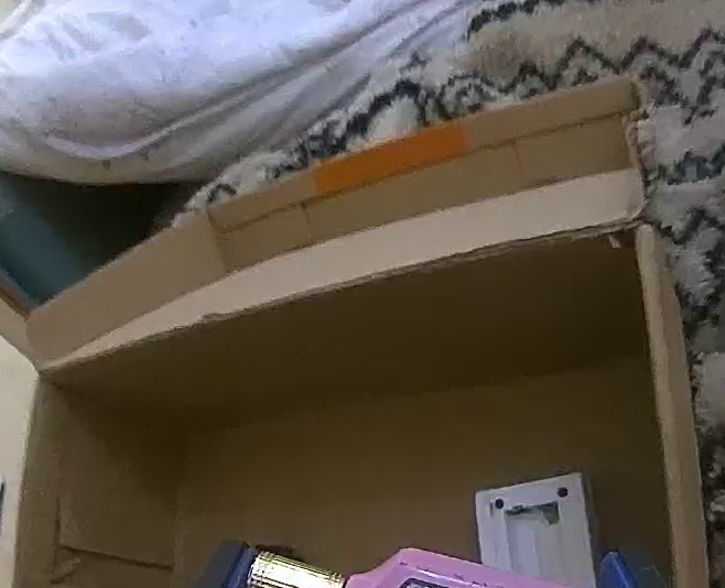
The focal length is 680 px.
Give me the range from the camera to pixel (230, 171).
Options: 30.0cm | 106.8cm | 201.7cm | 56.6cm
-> 56.6cm
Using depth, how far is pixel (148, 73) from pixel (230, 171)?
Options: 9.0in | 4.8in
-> 4.8in
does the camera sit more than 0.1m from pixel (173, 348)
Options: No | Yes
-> Yes
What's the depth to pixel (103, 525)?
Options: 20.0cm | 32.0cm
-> 32.0cm
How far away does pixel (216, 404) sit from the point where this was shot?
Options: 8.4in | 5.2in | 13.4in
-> 13.4in
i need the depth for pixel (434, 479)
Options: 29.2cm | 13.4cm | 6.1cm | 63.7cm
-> 29.2cm
